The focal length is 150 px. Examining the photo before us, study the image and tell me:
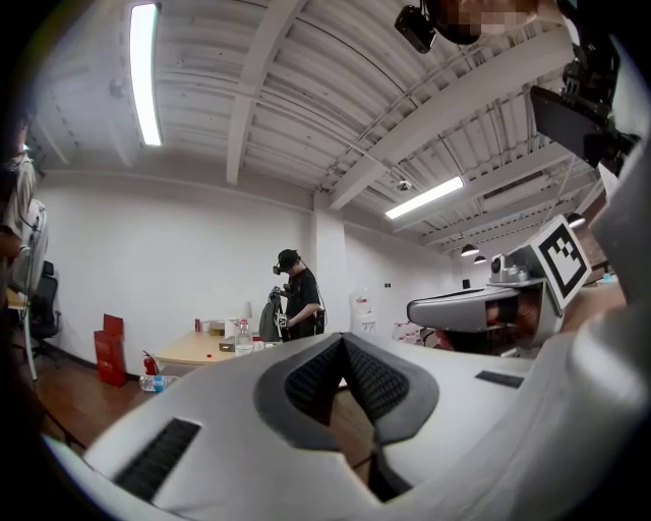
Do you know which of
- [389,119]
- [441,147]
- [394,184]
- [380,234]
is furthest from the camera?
[380,234]

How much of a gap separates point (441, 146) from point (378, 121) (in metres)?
0.924

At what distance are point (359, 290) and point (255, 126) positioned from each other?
2648mm

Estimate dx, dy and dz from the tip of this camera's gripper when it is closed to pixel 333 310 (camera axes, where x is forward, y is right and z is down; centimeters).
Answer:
(189.9, 2.1, 66.2)

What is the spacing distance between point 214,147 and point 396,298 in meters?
3.956

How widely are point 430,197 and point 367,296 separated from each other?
65.72 inches

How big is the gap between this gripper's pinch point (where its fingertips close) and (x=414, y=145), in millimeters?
1838

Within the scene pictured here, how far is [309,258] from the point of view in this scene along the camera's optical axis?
7.267 feet

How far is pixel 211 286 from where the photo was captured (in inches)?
56.82

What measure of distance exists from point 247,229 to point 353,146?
154.8 cm

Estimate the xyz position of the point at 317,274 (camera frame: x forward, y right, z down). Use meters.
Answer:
(2.003, -0.173, 0.214)

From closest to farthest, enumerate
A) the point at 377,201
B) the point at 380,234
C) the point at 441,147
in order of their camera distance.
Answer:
the point at 441,147 → the point at 377,201 → the point at 380,234

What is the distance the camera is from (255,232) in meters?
1.855

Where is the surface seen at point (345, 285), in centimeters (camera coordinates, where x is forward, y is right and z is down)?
(221.0, 20.9, 40.1)

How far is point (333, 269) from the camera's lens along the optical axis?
84.78 inches

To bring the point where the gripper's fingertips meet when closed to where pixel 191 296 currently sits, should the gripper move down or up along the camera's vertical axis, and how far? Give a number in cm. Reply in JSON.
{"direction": "down", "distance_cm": 36.4}

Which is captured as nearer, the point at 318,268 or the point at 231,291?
the point at 231,291

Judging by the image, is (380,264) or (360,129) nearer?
(360,129)

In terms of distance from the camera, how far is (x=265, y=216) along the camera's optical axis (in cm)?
197.4

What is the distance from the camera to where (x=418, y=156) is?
1.640m

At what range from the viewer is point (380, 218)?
3273 millimetres

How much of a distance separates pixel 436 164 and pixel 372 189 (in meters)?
1.057

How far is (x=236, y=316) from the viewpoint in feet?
5.026

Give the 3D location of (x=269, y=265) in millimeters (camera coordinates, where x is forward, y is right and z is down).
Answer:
(1881, -792, 90)

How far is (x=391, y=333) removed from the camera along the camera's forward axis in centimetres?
278.4

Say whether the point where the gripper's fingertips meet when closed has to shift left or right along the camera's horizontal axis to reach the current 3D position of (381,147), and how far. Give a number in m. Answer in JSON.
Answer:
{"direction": "right", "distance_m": 0.563}

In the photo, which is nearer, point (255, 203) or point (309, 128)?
point (309, 128)
